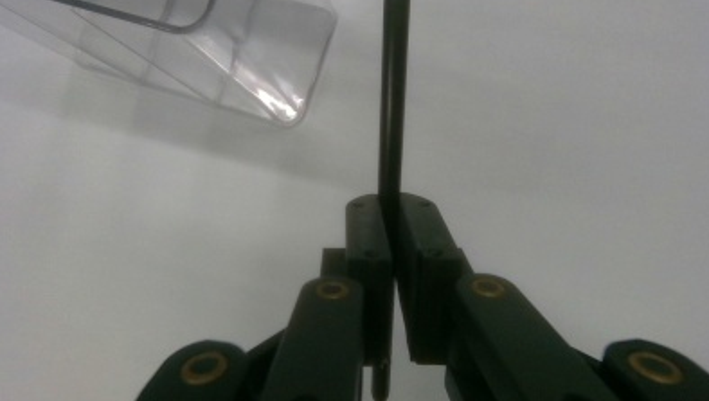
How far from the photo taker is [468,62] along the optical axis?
172 millimetres

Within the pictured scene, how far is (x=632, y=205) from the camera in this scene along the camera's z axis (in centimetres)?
15.9

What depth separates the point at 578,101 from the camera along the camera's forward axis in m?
0.16

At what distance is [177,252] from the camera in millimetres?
189

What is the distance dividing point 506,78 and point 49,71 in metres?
0.23

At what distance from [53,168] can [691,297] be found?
299 millimetres

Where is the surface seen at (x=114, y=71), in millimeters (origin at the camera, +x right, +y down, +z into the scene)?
(-118, -64, 190)

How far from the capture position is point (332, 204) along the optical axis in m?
0.18

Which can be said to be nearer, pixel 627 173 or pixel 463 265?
pixel 463 265

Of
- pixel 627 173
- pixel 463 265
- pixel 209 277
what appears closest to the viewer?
pixel 463 265

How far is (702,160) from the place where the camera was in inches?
6.10

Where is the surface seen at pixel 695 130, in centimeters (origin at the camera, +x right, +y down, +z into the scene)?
(13.6, -2.8, 15.6)

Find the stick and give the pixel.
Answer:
[391, 99]

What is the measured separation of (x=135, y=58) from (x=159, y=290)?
0.11 m

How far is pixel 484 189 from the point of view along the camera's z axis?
168 mm

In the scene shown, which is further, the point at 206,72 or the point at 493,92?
the point at 493,92

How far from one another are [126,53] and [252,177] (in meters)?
0.07

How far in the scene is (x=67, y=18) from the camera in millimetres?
113

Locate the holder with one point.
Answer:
(242,56)
